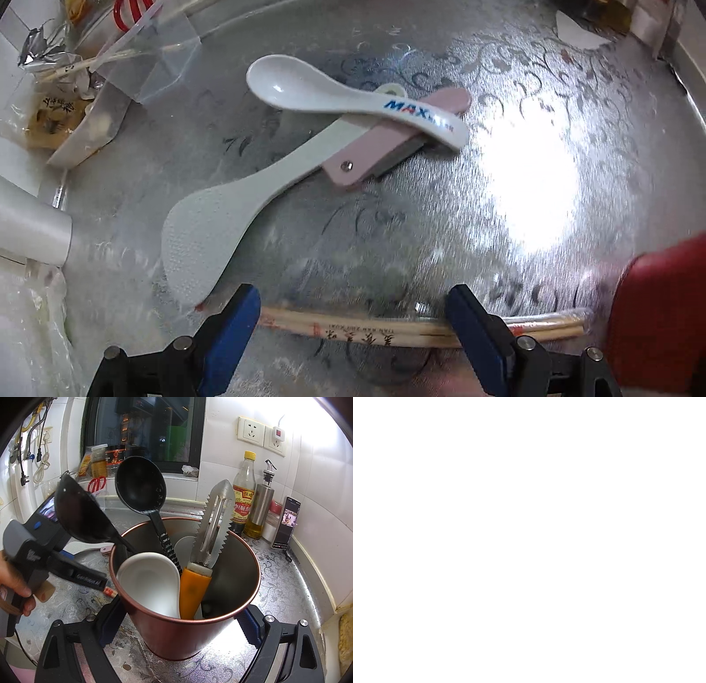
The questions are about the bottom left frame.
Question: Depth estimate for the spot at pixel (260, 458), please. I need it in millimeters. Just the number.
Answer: 290

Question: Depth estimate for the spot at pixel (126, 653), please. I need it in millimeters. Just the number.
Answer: 130

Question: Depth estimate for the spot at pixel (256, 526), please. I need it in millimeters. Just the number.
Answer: 359

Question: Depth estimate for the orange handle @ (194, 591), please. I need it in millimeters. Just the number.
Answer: 103

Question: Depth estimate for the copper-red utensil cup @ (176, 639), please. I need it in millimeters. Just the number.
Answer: 64

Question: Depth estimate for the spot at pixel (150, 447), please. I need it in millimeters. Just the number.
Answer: 441

